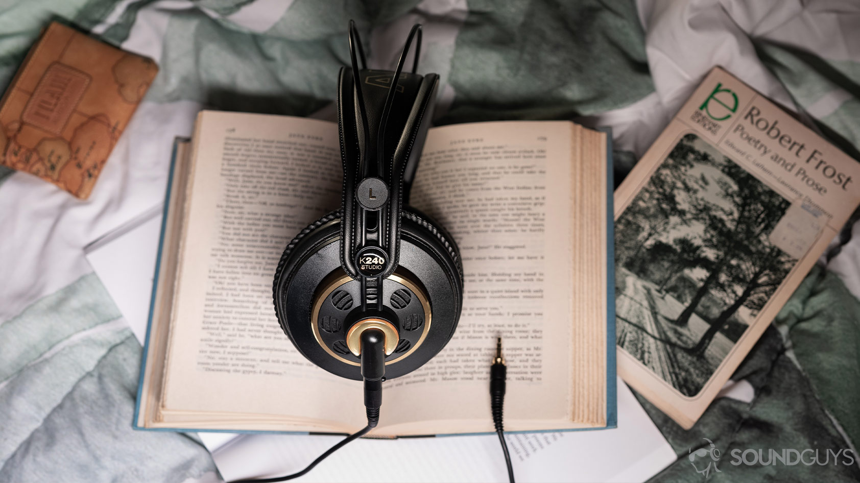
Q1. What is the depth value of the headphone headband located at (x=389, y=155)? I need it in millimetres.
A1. 347 mm

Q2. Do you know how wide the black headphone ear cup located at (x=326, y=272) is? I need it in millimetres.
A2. 103 mm

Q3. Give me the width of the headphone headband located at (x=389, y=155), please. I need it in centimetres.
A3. 3.6 cm

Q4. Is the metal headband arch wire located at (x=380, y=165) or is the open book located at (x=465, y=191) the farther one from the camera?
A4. the open book

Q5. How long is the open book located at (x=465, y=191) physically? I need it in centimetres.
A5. 30.4 cm

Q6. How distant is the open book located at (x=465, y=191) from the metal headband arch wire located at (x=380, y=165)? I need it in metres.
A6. 0.147 m

